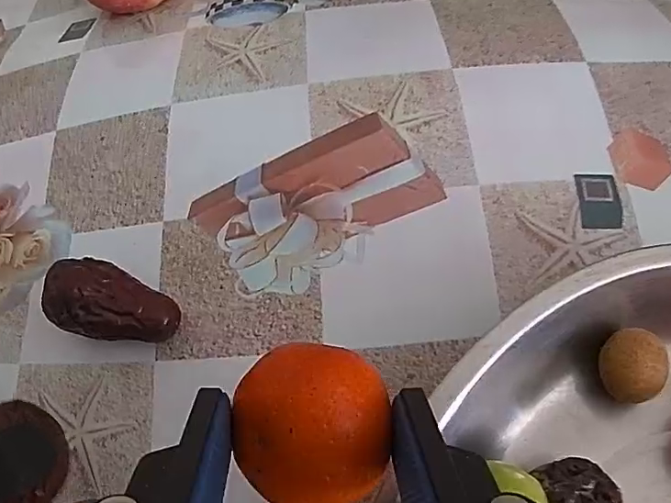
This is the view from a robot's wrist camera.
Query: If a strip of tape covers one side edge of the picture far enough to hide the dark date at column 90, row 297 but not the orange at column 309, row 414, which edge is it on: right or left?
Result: Left
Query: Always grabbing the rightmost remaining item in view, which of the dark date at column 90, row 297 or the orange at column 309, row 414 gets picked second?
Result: The dark date
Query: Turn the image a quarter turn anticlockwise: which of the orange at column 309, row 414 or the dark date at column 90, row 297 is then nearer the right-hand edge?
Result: The orange
